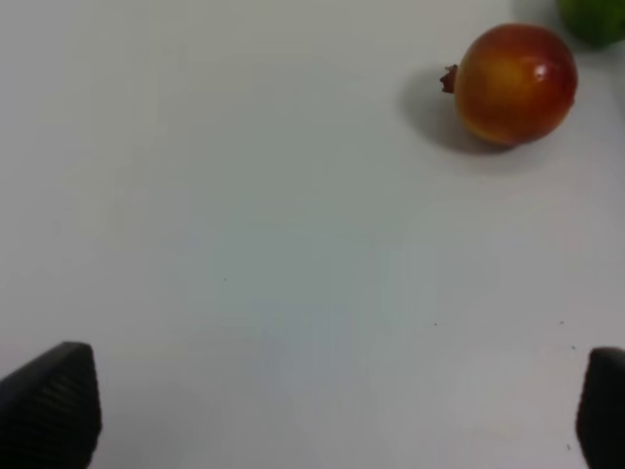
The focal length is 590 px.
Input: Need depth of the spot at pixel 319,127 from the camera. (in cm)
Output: about 45.8 cm
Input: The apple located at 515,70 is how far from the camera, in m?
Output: about 0.386 m
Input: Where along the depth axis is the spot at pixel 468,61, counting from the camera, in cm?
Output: about 40.4 cm
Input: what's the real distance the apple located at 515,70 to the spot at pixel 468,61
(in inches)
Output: about 1.3 in
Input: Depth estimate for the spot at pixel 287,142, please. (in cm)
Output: about 45.2 cm
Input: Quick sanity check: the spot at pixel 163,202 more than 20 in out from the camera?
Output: no
